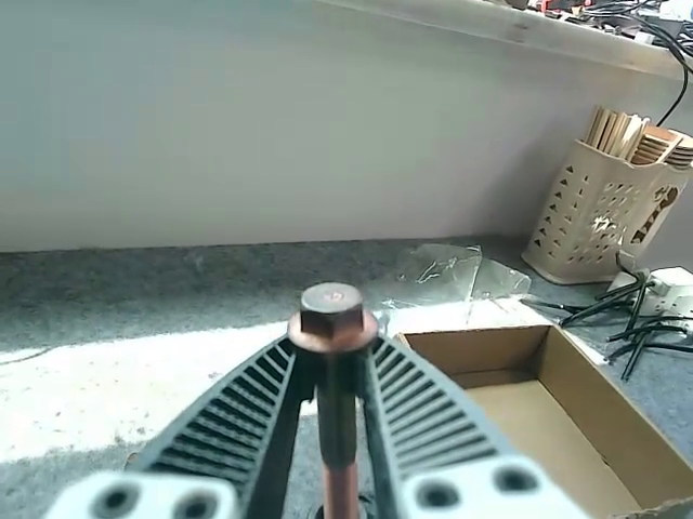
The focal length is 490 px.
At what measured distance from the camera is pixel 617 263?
59.0 centimetres

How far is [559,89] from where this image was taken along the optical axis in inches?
22.19

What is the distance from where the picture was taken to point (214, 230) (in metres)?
0.492

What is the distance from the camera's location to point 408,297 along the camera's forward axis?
0.490m

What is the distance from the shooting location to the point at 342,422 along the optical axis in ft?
0.389

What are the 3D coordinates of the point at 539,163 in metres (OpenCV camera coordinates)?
(0.245, -0.121, 0.621)

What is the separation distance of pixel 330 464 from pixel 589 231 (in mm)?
520

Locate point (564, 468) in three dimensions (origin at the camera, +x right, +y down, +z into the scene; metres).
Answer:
(0.153, 0.147, 0.343)

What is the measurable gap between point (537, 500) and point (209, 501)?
0.157 ft

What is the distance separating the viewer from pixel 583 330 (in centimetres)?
50.5

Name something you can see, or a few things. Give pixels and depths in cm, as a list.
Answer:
- copper hex-flanged bolt [332,315]: 11.0 cm

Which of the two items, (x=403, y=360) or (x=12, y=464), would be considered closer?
(x=403, y=360)

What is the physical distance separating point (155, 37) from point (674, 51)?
1.865ft

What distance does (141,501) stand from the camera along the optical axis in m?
0.072

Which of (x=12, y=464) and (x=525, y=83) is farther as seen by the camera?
(x=525, y=83)

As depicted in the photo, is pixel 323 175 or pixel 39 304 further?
pixel 323 175

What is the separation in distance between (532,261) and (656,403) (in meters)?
0.222

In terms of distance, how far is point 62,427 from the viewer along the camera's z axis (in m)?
0.292
